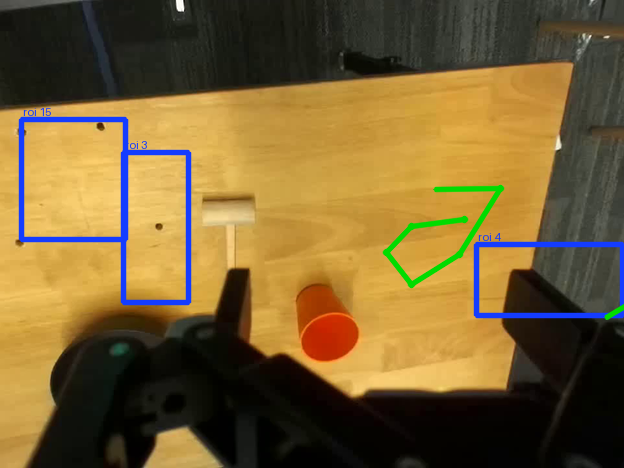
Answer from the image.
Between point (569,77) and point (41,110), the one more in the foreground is point (41,110).
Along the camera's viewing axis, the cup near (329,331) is 623 mm out.
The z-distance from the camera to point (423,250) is 660 mm.
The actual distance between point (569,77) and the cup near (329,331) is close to 432 mm.
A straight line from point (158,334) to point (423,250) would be 375 mm long.
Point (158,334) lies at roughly 628 mm from the camera.
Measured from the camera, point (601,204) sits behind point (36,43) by 608 mm.
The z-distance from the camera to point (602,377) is 94 mm.
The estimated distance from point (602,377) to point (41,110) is 543 mm.
